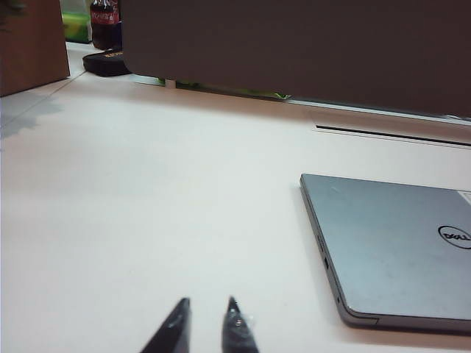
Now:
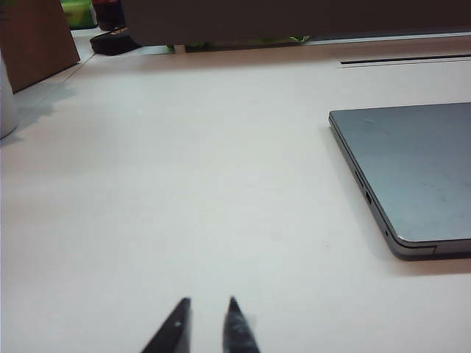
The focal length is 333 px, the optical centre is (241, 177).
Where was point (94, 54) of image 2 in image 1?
[84, 71]
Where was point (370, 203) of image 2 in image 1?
[327, 268]
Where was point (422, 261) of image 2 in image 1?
[366, 330]
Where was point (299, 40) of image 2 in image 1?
[282, 97]
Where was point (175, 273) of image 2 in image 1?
[140, 314]
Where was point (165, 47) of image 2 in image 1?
[156, 79]
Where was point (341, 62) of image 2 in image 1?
[317, 126]
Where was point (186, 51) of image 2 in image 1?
[176, 86]
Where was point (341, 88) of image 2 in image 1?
[314, 151]
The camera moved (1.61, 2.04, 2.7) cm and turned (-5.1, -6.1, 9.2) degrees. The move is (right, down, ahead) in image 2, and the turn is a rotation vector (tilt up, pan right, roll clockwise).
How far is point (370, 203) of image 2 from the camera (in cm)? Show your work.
Match in image 1: (327, 268)
Lens distortion: small
With the camera's turn undone = (327, 268) rotated by (5.1, 6.1, -9.2) degrees = (375, 222)
Shift in y = 222 - 203 = 19 px
Pixels from centre = 222 - 177 = 45 px
Depth = (focal length * move down - pixels from centre * move ahead) / shift = (333 * 2.04 - 45 * 2.7) / 19 = (679.32 - 121.5) / 19 = 557.82 / 19 = 29.4 cm
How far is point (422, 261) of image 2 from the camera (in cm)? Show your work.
Match in image 1: (366, 330)
Lens distortion: small
With the camera's turn undone = (366, 330) rotated by (5.1, 6.1, -9.2) degrees = (424, 277)
Shift in y = 277 - 261 = 16 px
Pixels from centre = 277 - 177 = 100 px
Depth = (focal length * move down - pixels from centre * move ahead) / shift = (333 * 2.04 - 100 * 2.7) / 16 = (679.32 - 270) / 16 = 409.32 / 16 = 25.6 cm
